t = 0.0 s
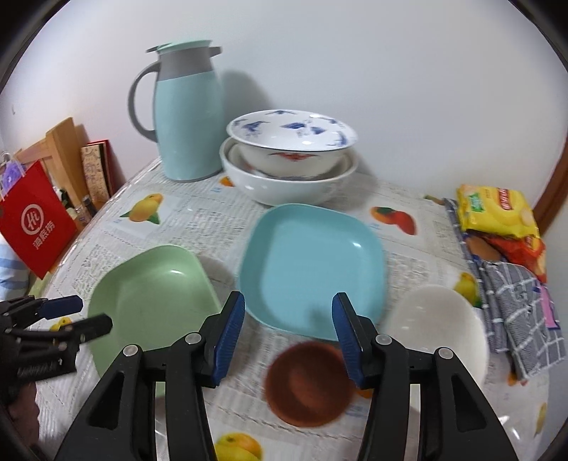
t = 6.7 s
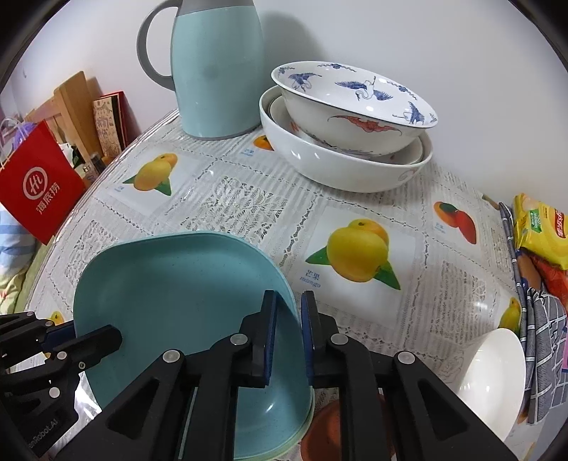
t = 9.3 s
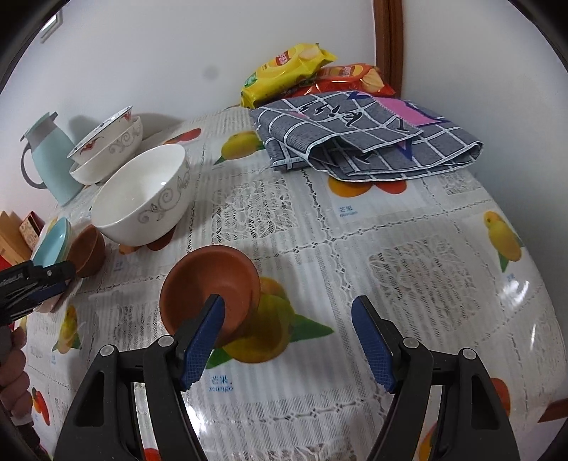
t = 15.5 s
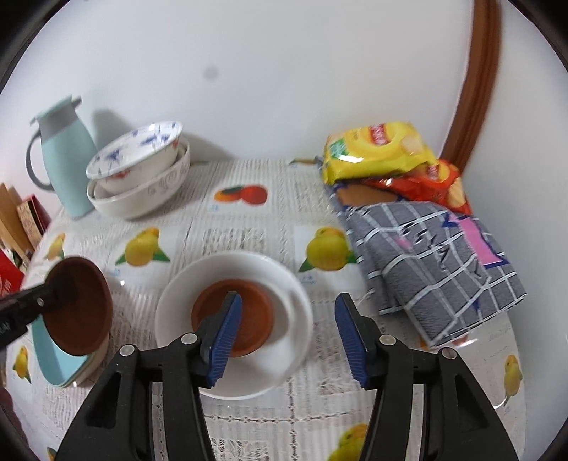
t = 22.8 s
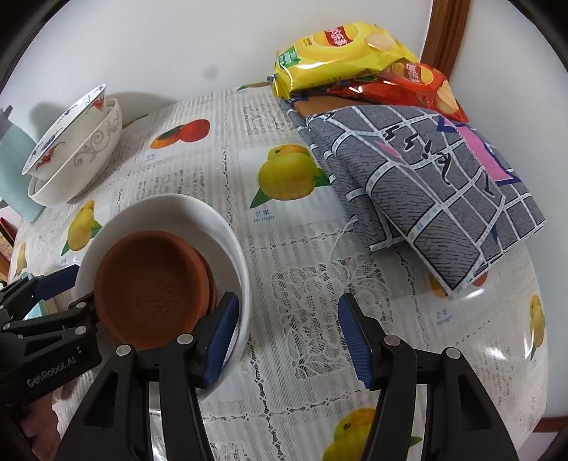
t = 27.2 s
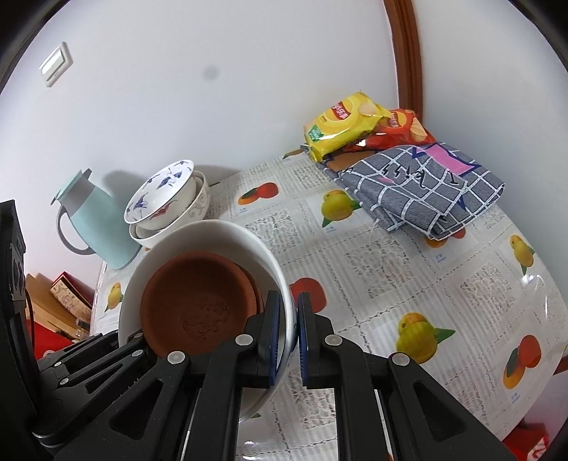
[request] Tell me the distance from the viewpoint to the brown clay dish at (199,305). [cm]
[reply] Around 12.5 cm.
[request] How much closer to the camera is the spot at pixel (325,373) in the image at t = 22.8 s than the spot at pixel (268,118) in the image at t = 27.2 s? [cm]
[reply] 31.9 cm.
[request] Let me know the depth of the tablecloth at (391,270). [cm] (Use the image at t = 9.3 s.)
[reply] Around 14.8 cm.
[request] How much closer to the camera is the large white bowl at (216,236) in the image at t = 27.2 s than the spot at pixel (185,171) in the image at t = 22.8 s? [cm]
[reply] 6.4 cm.
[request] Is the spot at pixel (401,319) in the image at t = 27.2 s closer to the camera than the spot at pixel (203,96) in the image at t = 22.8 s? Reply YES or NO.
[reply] YES.
